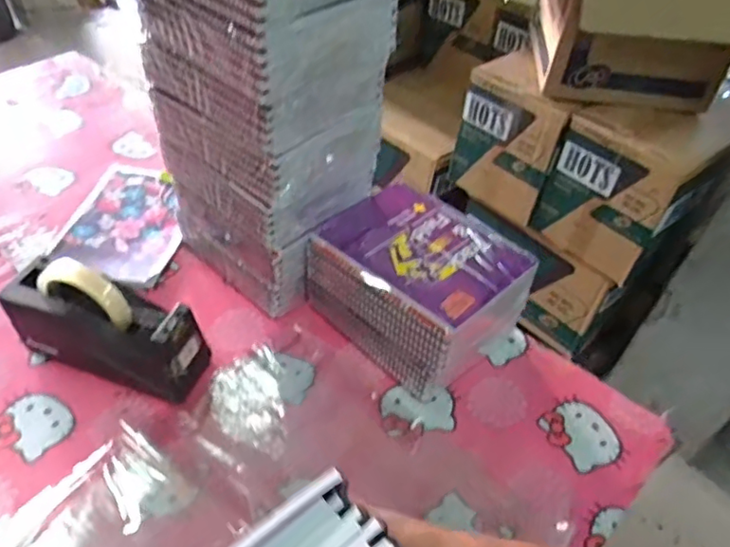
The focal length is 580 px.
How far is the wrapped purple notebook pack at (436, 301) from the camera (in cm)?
66.9
